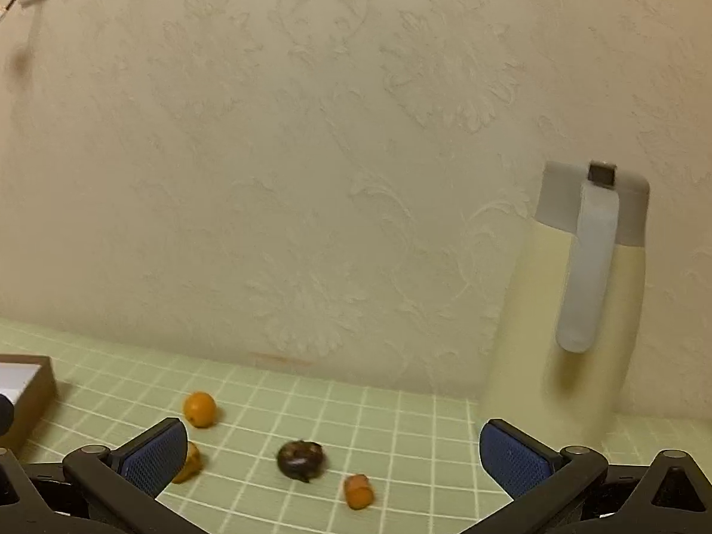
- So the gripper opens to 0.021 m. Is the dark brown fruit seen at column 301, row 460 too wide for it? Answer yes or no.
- yes
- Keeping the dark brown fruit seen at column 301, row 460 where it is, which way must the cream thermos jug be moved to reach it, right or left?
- left
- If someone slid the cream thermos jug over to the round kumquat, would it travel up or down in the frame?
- down
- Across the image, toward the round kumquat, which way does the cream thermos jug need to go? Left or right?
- left
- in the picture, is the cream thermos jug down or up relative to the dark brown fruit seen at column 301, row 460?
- up
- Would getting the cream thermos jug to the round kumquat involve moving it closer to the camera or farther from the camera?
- farther
